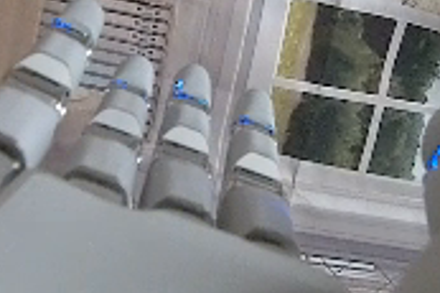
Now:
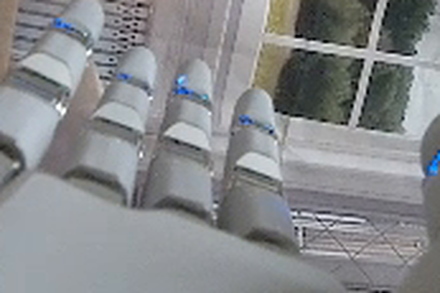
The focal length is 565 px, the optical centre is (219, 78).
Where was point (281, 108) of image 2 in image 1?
[290, 151]
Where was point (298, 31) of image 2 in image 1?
[309, 76]
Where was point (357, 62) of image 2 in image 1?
[367, 108]
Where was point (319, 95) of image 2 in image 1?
[328, 140]
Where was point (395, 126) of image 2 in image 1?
[405, 172]
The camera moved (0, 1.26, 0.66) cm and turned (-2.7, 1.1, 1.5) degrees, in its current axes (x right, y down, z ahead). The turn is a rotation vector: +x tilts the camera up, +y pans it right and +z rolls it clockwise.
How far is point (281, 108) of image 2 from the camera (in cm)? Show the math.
Same point in image 1: (290, 151)
Lens distortion: small, but non-square pixels can throw off triangulation
Depth ≈ 62.8 cm
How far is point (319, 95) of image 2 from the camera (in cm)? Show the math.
Same point in image 1: (328, 140)
Lens distortion: small, but non-square pixels can throw off triangulation
Depth ≈ 63.0 cm
